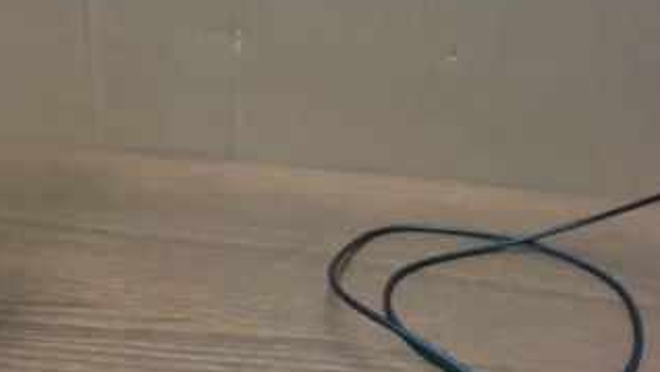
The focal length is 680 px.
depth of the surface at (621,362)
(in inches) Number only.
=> 16.2
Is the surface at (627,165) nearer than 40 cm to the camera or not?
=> No
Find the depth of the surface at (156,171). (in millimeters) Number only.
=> 620
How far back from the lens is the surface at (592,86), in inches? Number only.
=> 23.2
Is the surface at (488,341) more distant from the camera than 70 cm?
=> No
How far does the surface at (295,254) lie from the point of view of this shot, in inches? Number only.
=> 19.7
